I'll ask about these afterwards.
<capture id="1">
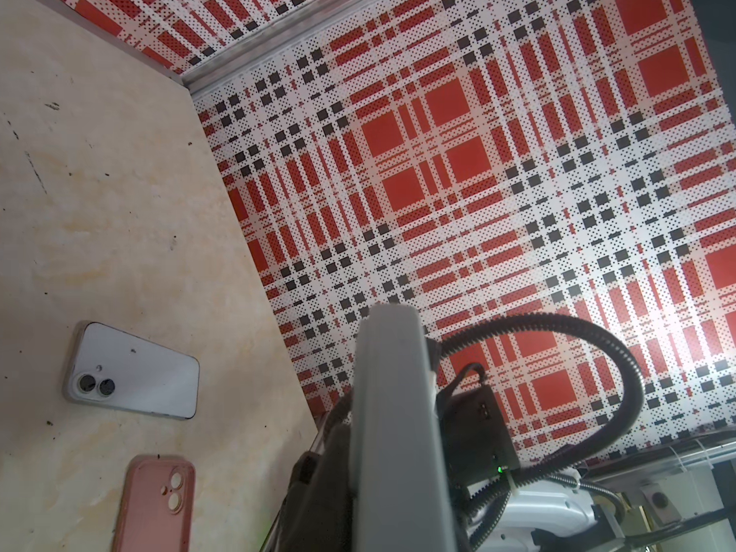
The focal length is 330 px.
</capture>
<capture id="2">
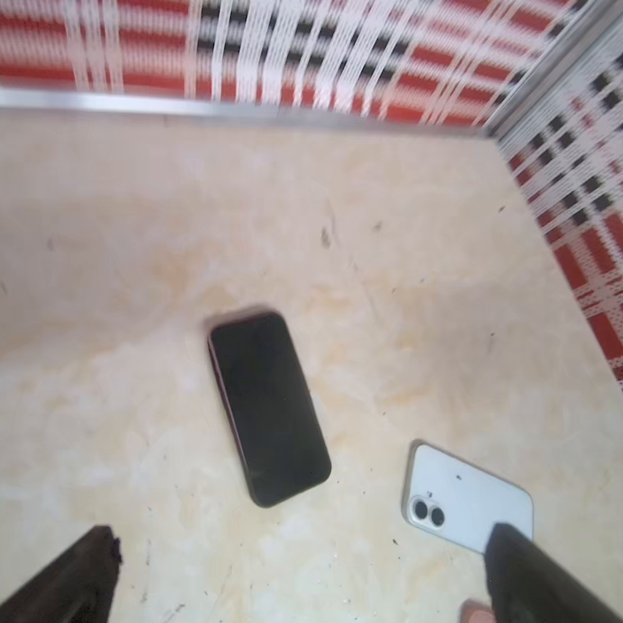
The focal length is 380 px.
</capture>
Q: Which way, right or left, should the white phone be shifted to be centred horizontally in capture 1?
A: Right
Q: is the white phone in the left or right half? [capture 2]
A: Right
